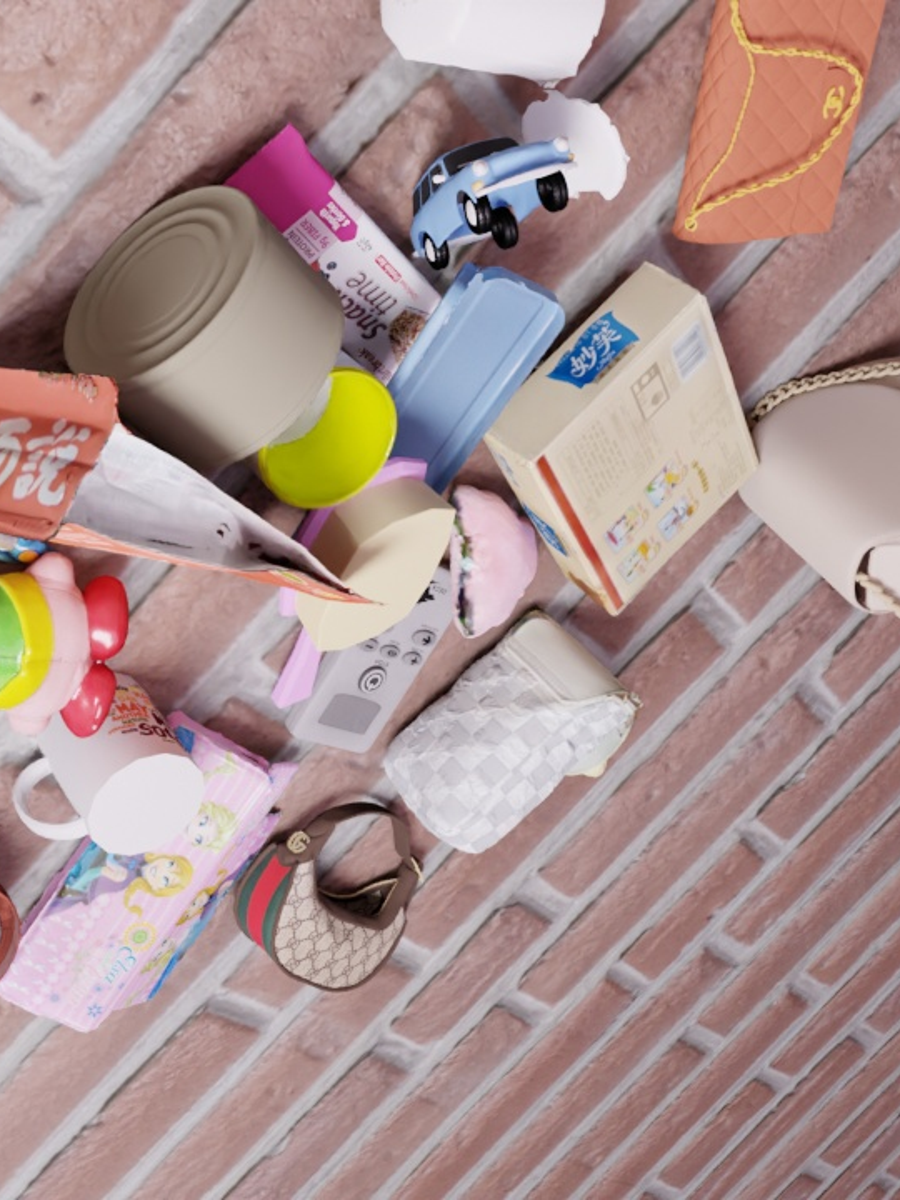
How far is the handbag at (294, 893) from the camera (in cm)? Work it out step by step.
Edge pixels: (334, 804), (333, 991)
Actual size ≈ 14.0 cm
Size in pixels = sqrt((334 - 333)^2 + (991 - 804)^2) = 187 px
Focal length ≈ 1530 px
Distance = focal length * actual size / size in pixels = 1530 * 14.0 / 187 = 114.5 cm
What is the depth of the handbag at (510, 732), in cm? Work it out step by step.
Edge pixels: (422, 825), (598, 660)
Actual size ≈ 17.5 cm
Size in pixels = sqrt((598 - 422)^2 + (825 - 660)^2) = 241 px
Distance = focal length * actual size / size in pixels = 1530 * 17.5 / 241 = 111.1 cm
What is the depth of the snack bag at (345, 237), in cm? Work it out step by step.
Edge pixels: (247, 159), (412, 344)
Actual size ≈ 14.1 cm
Size in pixels = sqrt((412 - 247)^2 + (344 - 159)^2) = 248 px
Distance = focal length * actual size / size in pixels = 1530 * 14.1 / 248 = 87.0 cm
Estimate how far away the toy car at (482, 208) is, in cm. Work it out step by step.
Edge pixels: (412, 216), (573, 166)
Actual size ≈ 9.1 cm
Size in pixels = sqrt((573 - 412)^2 + (216 - 166)^2) = 169 px
Distance = focal length * actual size / size in pixels = 1530 * 9.1 / 169 = 82.4 cm
